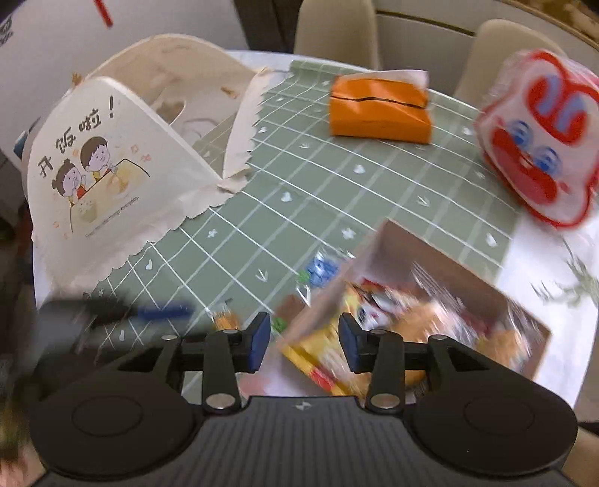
What's farther from the viewpoint: point 522,358 or point 270,17?
Looking at point 522,358 and point 270,17, the one further back is point 270,17.

Say the depth of point 158,198.
From the viewpoint of this photo, point 158,198 is 37.0 cm away.

Find the distance between point 103,91 and the camera.
The range from the camera to point 103,91 is 29.3 cm.

What is the direct line distance between point 192,237 and point 522,358?
The distance of point 192,237 from point 522,358 is about 39.8 cm.

Point 192,237 is further than point 522,106 by how much?
Subtracting the depth of point 522,106 from that of point 192,237 gives 14.9 cm.

